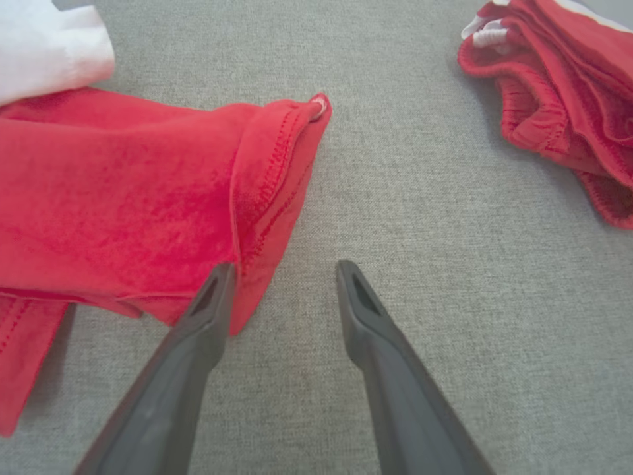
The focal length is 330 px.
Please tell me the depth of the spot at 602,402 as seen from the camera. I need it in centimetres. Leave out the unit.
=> 12.7
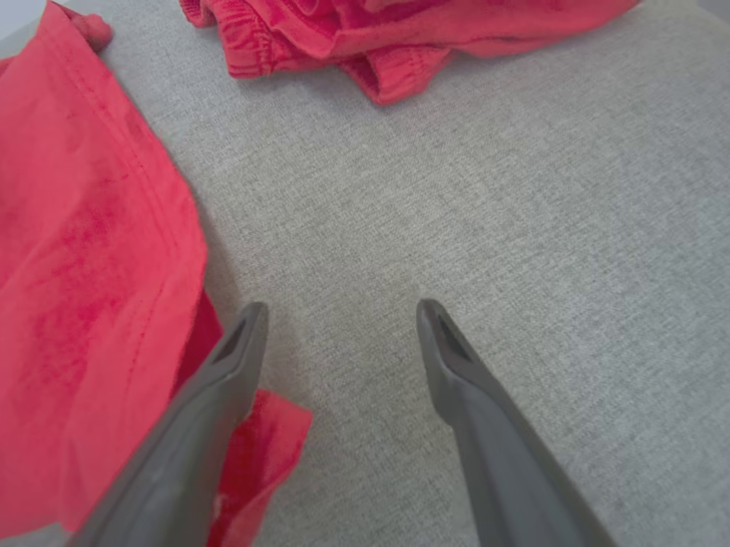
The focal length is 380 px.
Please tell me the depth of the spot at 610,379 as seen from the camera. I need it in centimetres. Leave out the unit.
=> 11.0
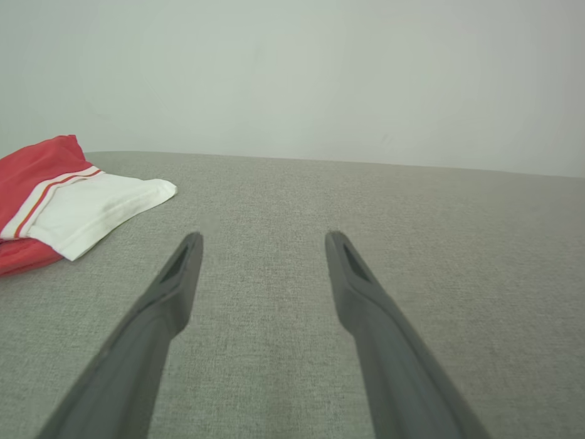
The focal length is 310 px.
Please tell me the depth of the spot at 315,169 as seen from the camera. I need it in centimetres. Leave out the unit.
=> 43.4
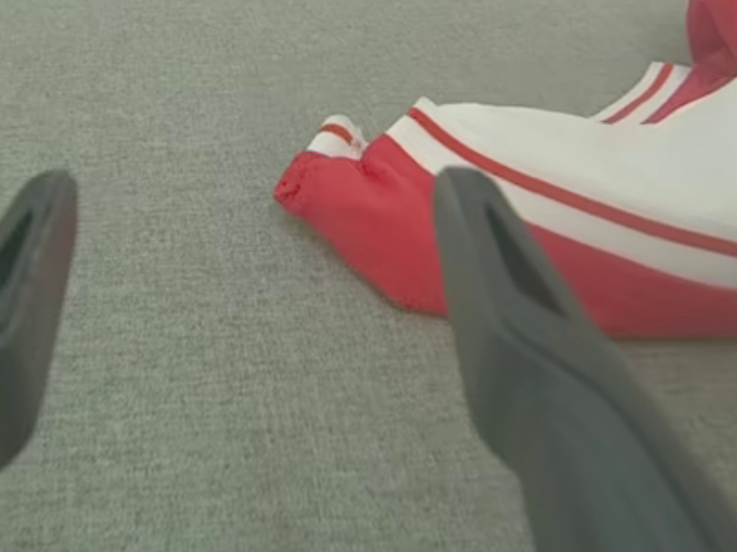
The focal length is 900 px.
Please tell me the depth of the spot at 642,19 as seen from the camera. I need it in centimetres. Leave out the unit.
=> 40.0
